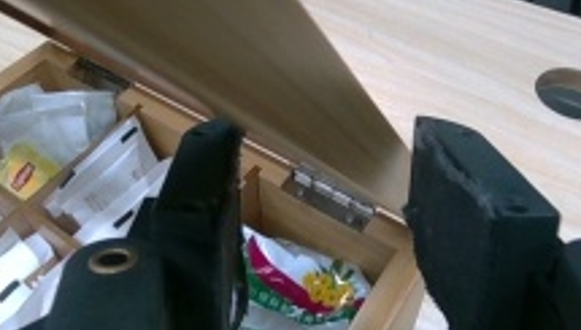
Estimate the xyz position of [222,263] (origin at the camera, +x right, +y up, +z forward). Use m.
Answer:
(-0.009, -0.013, 0.077)

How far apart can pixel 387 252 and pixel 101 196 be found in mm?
128

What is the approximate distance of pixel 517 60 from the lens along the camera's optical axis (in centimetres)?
40.7

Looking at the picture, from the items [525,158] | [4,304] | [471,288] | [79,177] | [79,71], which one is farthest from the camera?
[525,158]

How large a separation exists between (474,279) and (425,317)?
8.70 inches

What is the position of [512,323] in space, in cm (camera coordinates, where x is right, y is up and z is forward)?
(2.9, -2.1, 7.9)

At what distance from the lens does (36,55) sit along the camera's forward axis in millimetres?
303

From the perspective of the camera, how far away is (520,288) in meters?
0.077

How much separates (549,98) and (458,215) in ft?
1.145

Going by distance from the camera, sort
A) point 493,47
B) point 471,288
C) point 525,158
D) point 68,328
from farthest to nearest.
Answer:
point 493,47
point 525,158
point 471,288
point 68,328

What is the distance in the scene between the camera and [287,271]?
236 millimetres

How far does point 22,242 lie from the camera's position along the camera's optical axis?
0.245m

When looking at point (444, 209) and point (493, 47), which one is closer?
point (444, 209)

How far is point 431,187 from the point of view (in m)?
0.091

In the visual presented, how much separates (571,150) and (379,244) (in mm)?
188

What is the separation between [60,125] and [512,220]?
0.809 ft

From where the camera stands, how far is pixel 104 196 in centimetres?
26.4

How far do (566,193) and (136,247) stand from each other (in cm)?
31.4

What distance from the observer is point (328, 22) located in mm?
436

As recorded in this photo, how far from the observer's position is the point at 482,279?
0.077 metres

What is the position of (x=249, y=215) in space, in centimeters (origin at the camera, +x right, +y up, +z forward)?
(-1.8, -2.1, 25.8)

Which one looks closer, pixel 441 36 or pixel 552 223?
pixel 552 223

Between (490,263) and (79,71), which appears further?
(79,71)
